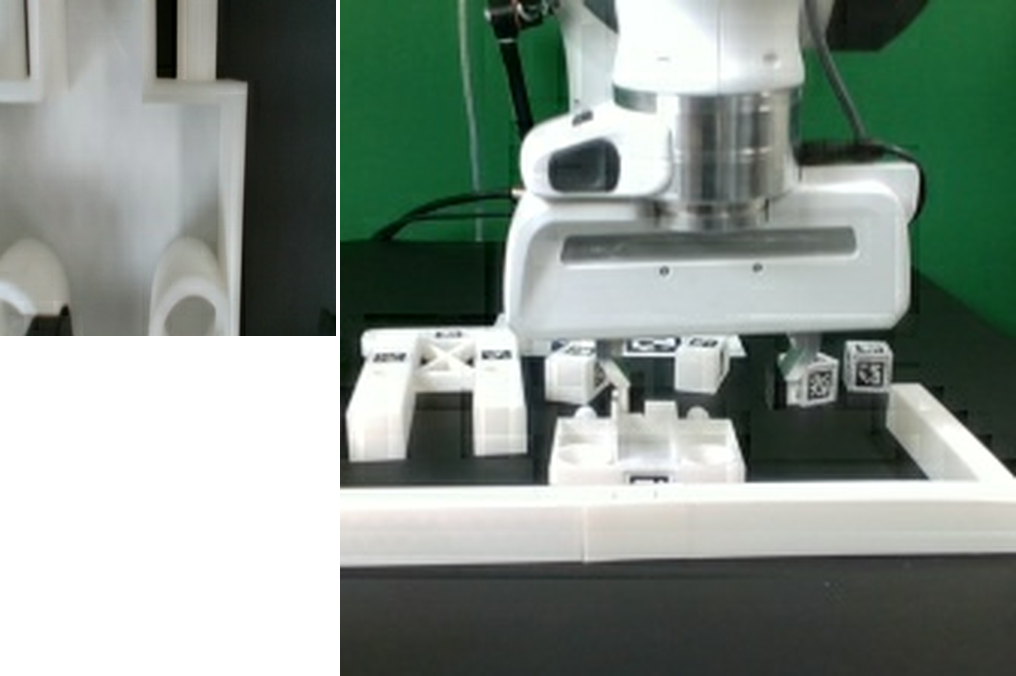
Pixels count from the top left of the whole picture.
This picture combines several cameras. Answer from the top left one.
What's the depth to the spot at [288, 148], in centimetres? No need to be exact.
13 centimetres
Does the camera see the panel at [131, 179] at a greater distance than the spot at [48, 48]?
yes
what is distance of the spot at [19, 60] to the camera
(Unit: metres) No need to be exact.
0.11 metres
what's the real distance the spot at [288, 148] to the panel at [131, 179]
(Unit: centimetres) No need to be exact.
7 centimetres
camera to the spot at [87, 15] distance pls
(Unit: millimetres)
121 millimetres
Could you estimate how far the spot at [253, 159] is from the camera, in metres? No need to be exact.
0.13 metres
